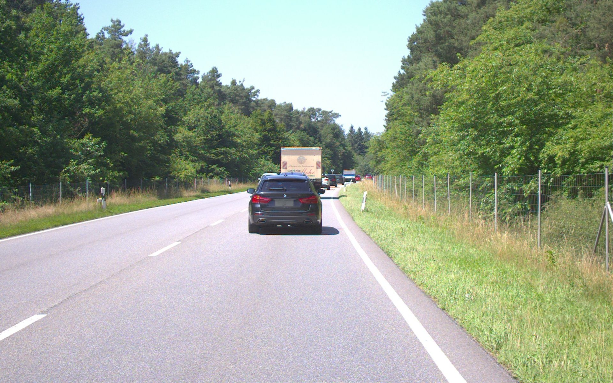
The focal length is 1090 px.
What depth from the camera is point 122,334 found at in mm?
10326

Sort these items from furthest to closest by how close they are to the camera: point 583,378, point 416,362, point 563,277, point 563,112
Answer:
1. point 563,112
2. point 563,277
3. point 416,362
4. point 583,378

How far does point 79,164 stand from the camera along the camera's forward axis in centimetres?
5541

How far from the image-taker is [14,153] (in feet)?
169

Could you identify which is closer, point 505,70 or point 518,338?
point 518,338

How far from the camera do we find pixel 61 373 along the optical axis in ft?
27.0

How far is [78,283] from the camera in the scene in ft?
48.6

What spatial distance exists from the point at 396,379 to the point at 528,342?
1.59 meters

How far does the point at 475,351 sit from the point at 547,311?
2.48 m

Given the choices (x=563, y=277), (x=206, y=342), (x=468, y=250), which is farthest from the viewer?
(x=468, y=250)

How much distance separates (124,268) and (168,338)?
7.22 m

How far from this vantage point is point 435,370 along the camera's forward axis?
8505 millimetres

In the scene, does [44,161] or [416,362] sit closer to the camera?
[416,362]

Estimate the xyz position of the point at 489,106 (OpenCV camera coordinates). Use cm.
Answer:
(669, -292, 3945)

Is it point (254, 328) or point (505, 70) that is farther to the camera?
point (505, 70)

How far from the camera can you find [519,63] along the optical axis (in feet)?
124

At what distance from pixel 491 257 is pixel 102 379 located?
36.8ft

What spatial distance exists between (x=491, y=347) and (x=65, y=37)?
181 ft

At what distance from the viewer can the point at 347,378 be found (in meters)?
8.20

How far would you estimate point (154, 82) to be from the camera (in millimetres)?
71077

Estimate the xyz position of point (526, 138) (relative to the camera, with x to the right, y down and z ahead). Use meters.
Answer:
(7.90, -1.75, 38.93)

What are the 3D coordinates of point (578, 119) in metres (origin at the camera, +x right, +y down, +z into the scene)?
(9.20, -2.27, 36.70)

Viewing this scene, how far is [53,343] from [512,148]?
29.8 metres
